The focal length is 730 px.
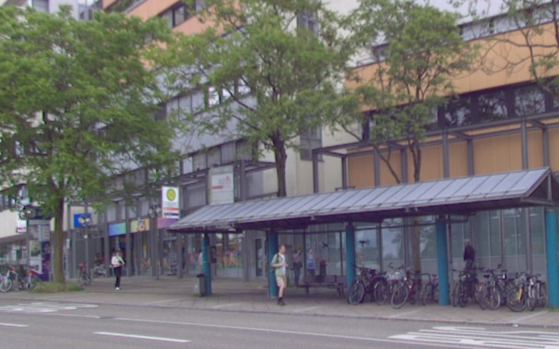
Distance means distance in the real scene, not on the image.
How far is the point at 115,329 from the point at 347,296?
7468 millimetres

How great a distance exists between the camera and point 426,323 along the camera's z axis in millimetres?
17812

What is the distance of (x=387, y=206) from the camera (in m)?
20.7

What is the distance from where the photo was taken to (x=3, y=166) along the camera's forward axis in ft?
131

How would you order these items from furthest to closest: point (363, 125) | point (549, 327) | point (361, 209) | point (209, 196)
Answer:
1. point (209, 196)
2. point (363, 125)
3. point (361, 209)
4. point (549, 327)

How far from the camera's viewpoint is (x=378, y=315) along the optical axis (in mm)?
20168

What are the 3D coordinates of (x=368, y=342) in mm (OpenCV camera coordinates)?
(1912, 3459, 15122)

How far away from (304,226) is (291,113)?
4.27 metres

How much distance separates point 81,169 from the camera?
105 ft

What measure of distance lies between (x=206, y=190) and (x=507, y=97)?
16276 mm

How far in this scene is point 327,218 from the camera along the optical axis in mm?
21462

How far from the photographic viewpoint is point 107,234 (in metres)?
49.0

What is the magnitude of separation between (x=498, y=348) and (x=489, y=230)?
17.1 metres

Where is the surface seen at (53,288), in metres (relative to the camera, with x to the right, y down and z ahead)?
(-10.02, 4.98, 33.14)

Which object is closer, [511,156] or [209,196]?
[511,156]

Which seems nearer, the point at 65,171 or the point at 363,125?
the point at 363,125

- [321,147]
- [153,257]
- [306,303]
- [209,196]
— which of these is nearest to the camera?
[306,303]

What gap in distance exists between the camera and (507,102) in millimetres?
30260

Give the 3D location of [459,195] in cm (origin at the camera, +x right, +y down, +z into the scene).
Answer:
(493, 57, 1942)

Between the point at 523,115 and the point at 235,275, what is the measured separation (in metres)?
17.9

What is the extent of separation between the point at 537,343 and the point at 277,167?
2400 centimetres

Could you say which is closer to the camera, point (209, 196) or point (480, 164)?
point (480, 164)

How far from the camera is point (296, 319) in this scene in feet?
67.3
